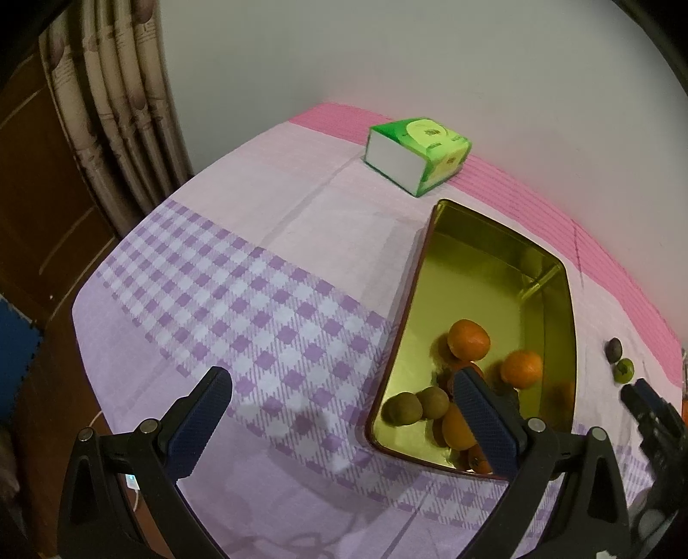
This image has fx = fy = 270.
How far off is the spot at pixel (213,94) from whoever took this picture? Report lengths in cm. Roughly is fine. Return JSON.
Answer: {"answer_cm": 56}
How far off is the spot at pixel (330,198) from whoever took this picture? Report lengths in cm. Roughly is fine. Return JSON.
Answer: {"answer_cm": 30}
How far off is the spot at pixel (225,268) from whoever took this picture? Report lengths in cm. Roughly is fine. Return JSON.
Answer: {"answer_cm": 24}
